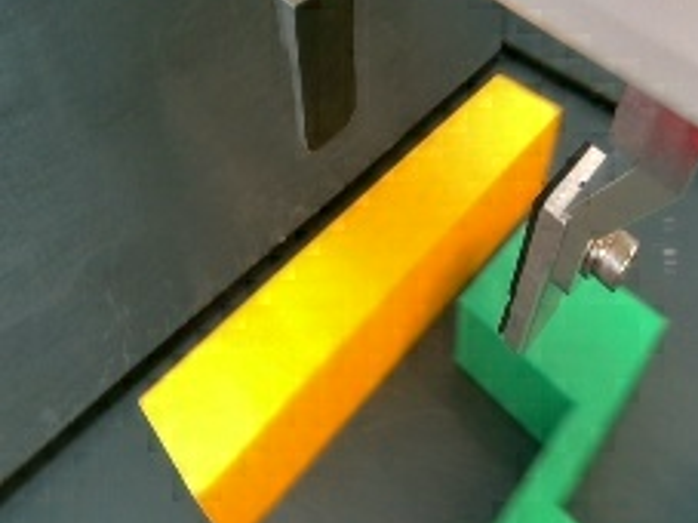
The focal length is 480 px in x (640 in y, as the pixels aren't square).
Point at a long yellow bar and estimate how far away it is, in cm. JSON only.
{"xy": [247, 413], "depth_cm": 15.6}
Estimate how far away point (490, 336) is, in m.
0.179
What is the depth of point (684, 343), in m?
0.205
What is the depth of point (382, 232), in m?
0.194
